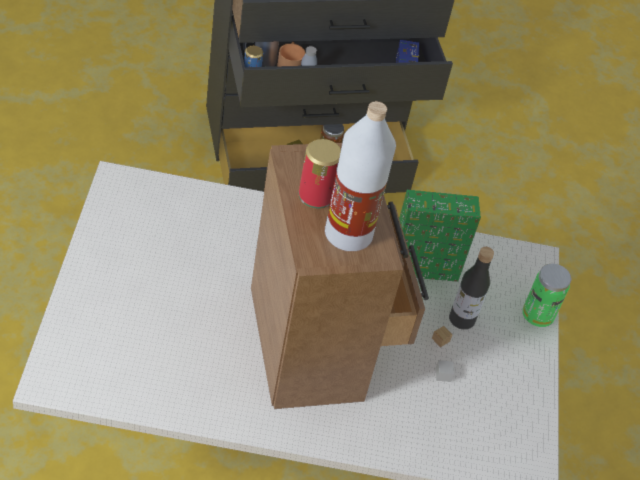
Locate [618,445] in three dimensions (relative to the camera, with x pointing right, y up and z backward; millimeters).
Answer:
(880, -606, -3499)

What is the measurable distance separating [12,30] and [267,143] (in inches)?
41.44

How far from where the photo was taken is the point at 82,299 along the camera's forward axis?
2517 mm

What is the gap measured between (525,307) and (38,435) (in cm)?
144.3

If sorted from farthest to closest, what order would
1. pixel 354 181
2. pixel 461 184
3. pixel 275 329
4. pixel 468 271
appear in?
pixel 461 184, pixel 468 271, pixel 275 329, pixel 354 181

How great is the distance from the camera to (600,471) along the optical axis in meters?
3.433

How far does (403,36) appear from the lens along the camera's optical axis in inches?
140.67

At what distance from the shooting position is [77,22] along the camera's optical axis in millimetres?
4394

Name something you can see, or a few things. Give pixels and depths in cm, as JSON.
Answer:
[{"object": "block", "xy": [442, 336], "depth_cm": 254.3}, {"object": "box", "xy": [440, 231], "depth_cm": 255.2}]

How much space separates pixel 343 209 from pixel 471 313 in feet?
2.010

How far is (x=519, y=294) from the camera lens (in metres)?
2.684

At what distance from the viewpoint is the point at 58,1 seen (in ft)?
14.620

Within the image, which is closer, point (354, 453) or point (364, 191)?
point (364, 191)

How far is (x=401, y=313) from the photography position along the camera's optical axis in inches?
89.84

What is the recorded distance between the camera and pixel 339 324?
2212 mm

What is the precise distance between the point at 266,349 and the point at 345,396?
0.188 meters

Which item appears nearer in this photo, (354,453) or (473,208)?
(354,453)

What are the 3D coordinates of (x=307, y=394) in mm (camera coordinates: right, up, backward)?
(-25, -310, -2382)
